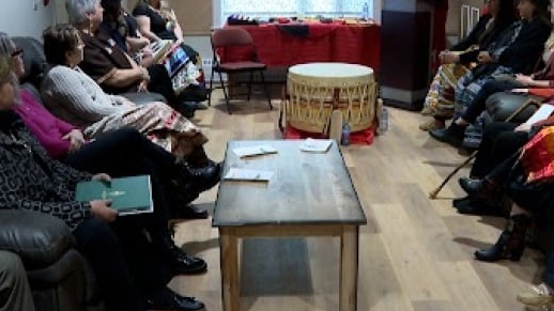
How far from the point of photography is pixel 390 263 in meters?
3.73

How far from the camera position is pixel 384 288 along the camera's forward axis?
3.46 m

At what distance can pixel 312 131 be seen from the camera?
589cm

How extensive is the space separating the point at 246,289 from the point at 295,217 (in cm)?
61

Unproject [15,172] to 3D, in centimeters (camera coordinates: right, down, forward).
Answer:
(-94, 6, 281)

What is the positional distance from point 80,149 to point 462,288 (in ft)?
6.06

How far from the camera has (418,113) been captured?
22.8 ft

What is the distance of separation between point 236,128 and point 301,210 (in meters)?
3.39

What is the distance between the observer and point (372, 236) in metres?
4.05

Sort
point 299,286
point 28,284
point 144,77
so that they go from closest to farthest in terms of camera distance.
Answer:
point 28,284
point 299,286
point 144,77

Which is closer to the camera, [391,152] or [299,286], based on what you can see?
[299,286]

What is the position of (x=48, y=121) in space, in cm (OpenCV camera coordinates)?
(-107, -16, 364)

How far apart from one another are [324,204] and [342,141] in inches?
107

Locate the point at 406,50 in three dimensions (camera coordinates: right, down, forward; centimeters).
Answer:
(117, -94, 689)

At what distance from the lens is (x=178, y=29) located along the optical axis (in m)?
7.13

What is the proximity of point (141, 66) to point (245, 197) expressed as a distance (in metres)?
2.58

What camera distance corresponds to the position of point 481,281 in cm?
353

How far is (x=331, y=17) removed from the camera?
8342 millimetres

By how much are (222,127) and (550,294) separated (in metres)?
3.77

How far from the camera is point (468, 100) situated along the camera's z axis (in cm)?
567

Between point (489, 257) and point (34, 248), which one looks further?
point (489, 257)

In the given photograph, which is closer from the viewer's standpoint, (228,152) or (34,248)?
(34,248)

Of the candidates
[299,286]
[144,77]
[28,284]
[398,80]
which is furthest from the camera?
[398,80]
